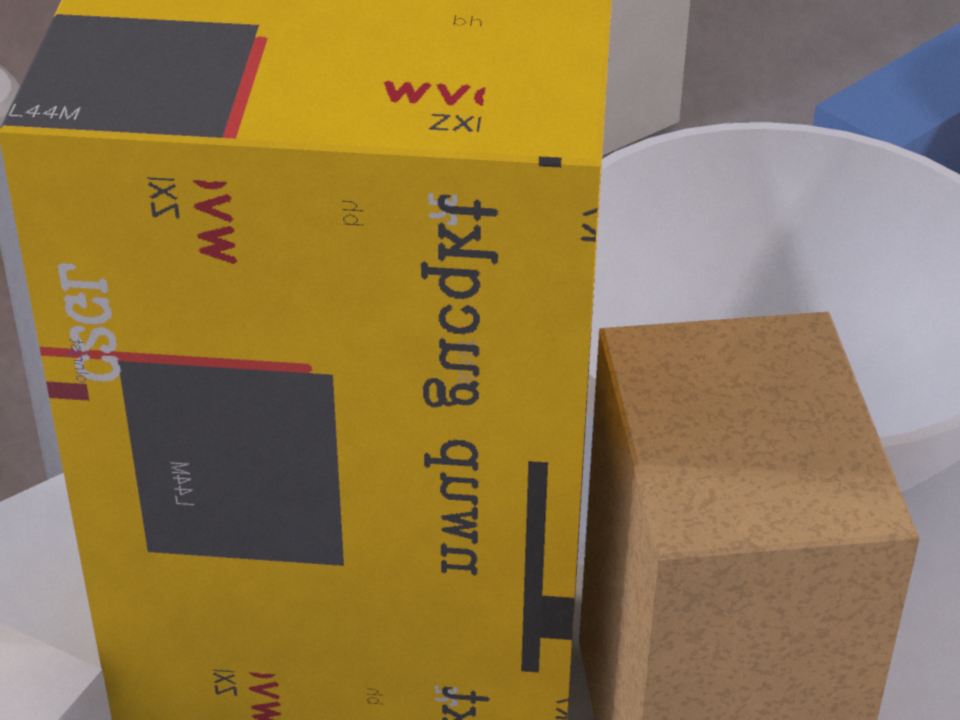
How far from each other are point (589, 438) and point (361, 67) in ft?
0.61

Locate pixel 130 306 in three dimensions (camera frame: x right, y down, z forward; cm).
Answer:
(-6.0, -0.9, 33.0)

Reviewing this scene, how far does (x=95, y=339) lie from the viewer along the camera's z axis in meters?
0.34

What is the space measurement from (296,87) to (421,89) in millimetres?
21

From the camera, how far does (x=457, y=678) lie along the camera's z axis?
38.9 centimetres

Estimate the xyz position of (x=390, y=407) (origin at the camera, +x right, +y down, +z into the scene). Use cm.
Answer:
(-1.6, 0.8, 34.0)

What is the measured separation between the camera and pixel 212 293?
1.070 ft

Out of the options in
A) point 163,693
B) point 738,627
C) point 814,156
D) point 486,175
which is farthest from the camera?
point 814,156

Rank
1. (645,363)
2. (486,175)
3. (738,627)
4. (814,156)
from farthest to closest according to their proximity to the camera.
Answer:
(814,156) → (645,363) → (738,627) → (486,175)

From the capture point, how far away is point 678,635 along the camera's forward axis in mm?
342

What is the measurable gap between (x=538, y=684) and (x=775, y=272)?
0.563 ft

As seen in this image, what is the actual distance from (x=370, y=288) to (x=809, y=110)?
1.96m

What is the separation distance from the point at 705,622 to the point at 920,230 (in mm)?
195

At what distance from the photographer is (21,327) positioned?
5.042ft

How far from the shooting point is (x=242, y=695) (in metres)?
0.40

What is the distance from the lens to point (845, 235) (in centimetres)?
51.2

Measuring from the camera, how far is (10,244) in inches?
58.22

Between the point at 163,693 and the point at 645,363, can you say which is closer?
the point at 645,363

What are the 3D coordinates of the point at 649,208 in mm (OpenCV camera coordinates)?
(45, -40, 508)

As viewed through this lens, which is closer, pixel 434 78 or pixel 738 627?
pixel 434 78

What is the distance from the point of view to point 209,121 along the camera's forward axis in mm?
309
